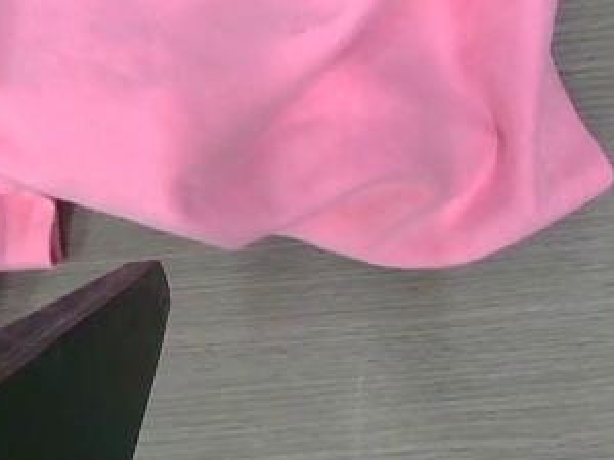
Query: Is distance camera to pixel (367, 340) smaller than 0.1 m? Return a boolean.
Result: false
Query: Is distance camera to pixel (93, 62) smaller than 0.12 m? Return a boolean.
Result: false
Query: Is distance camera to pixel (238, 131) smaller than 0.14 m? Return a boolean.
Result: false
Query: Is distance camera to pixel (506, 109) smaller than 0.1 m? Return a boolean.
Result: false
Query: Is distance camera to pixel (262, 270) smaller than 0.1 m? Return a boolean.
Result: false
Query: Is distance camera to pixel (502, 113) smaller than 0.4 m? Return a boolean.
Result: true
